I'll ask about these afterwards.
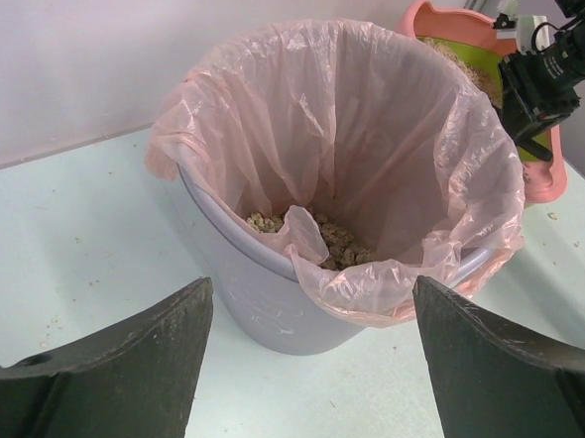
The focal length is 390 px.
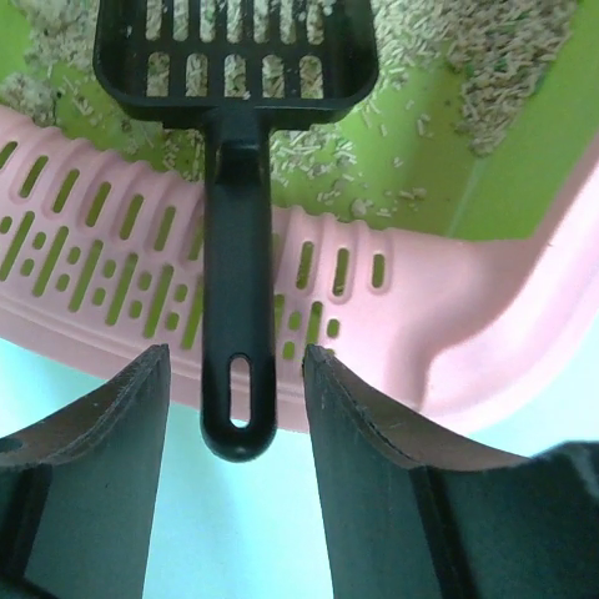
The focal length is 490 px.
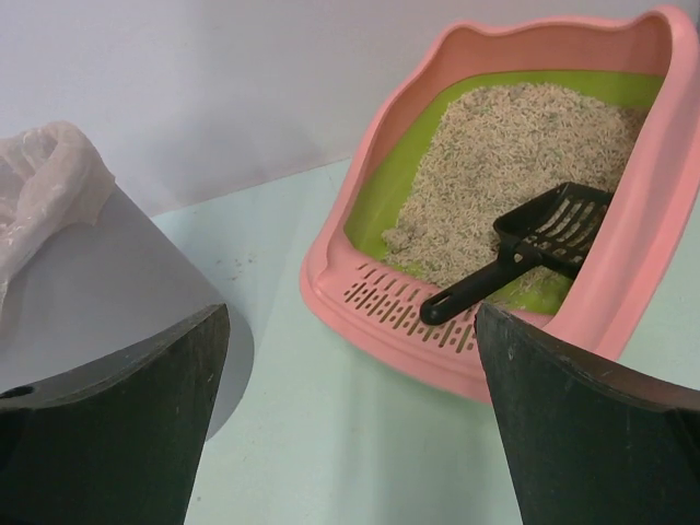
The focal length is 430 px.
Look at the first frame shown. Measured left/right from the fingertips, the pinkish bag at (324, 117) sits 9 mm right.
